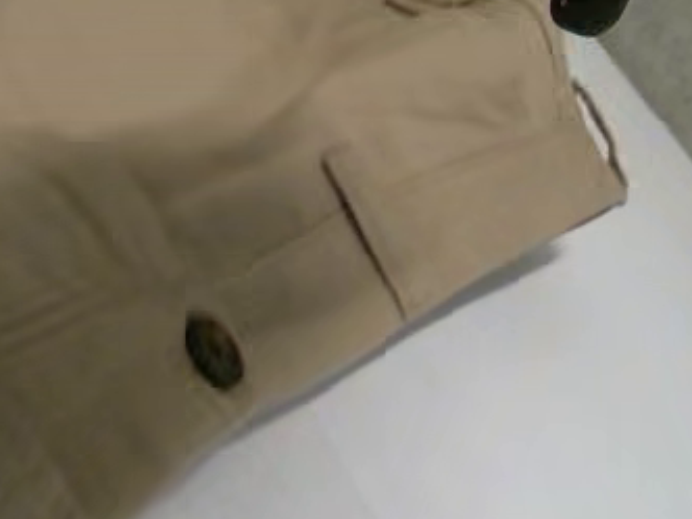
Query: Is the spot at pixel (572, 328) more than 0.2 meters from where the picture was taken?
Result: yes
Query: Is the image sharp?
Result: No, it's rather blurry
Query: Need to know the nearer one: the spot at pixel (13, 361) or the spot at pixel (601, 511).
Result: Looking at the spot at pixel (13, 361) and the spot at pixel (601, 511), what sits nearer the lens is the spot at pixel (13, 361).
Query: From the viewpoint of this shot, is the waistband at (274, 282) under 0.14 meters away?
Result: no
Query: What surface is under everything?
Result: It is a plain, smooth white surface.
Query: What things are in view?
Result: Tan garment with a dark button and belt loops, white surface, black object at the top edge
